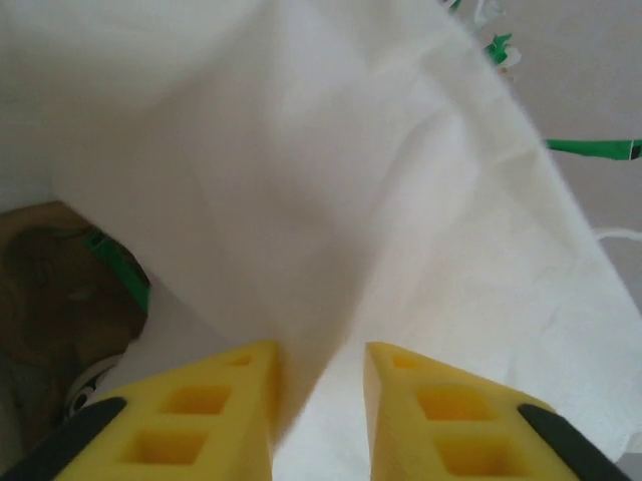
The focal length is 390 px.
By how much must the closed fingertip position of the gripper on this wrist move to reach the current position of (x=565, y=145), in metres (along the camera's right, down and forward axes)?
(0.166, -0.093, 0.169)

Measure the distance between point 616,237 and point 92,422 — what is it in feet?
1.697

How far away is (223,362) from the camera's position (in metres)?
0.077

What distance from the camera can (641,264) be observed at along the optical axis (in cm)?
41.5

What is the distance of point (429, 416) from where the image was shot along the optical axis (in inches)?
2.75

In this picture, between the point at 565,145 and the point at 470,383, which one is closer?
the point at 470,383

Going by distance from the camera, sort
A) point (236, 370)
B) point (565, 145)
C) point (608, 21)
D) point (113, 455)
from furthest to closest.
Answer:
point (608, 21) > point (565, 145) > point (236, 370) > point (113, 455)

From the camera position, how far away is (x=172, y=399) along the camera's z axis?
6.6cm

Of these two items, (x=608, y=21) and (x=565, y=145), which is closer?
(x=565, y=145)

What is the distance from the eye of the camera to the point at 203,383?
7.0 centimetres

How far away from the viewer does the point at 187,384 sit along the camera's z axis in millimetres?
69

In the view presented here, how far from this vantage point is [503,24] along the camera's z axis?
471 mm

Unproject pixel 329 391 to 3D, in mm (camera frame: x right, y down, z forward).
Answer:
(2, 33, 84)

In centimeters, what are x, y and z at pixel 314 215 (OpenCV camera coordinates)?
(-0.1, -0.6, 10.1)

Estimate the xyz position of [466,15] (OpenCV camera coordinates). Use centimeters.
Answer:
(10.9, -16.6, 28.9)

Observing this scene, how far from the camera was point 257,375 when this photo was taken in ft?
0.237

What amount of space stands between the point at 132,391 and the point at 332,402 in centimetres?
4.0

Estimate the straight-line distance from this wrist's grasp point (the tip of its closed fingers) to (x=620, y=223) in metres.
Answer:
0.464

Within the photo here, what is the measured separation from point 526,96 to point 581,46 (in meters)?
0.069

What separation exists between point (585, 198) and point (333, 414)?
1.551 ft

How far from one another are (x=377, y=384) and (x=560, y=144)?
26.2 cm

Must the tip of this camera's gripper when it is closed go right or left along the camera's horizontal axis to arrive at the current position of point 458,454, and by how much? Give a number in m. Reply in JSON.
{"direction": "right", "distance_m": 0.020}

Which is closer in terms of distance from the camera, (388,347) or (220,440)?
(220,440)

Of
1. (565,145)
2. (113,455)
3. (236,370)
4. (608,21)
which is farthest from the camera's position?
(608,21)

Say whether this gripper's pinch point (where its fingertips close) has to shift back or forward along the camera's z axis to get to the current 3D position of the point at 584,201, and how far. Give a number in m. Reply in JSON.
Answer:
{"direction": "forward", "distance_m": 0.348}

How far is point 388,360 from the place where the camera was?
79 mm

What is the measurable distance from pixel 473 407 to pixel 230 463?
0.134ft
